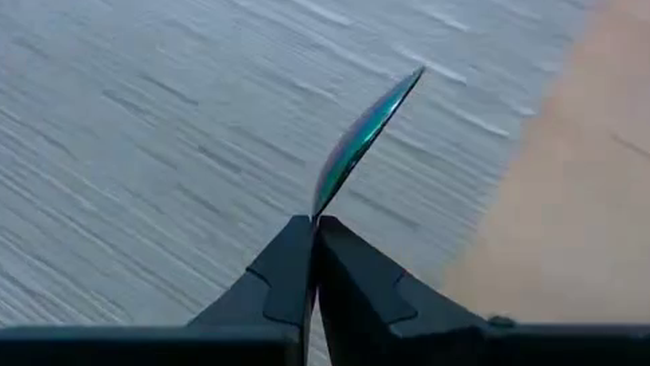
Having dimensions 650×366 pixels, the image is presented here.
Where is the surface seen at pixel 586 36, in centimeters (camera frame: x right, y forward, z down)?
(10.7, 18.6, -6.0)

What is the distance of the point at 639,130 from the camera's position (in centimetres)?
18.3

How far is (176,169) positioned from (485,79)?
13.8 cm

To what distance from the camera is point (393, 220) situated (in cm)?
18.4

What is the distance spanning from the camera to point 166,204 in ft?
0.62

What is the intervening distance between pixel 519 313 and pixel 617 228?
0.05 meters

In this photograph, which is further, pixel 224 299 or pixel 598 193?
pixel 598 193

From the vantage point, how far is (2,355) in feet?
0.11

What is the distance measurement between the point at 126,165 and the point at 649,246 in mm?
217

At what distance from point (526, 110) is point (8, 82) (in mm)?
238

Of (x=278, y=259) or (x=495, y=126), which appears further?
(x=495, y=126)

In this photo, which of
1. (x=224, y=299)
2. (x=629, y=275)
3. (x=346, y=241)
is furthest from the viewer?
(x=629, y=275)

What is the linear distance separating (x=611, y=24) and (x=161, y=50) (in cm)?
19.3

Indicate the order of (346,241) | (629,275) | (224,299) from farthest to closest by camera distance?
(629,275), (346,241), (224,299)

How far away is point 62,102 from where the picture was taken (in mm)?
195

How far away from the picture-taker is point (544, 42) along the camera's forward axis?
18.8cm

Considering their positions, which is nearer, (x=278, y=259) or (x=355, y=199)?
(x=278, y=259)

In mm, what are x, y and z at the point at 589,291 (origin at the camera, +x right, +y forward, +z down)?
(102, 180, 42)

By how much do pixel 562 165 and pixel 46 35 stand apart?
24.0 cm

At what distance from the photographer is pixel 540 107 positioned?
18.5 cm

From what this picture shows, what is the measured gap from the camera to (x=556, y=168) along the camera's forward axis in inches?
7.21

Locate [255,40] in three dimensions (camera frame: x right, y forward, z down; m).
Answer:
(-0.032, 0.192, -0.064)

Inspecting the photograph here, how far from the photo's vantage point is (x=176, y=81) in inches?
7.59
